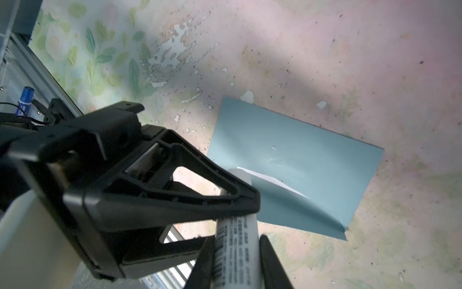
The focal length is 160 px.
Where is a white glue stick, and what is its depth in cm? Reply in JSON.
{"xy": [236, 270], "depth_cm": 6.9}
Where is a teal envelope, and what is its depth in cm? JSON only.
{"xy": [310, 167], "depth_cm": 22.5}
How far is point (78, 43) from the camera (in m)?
0.33
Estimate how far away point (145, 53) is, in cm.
28.5
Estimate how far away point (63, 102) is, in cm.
35.5
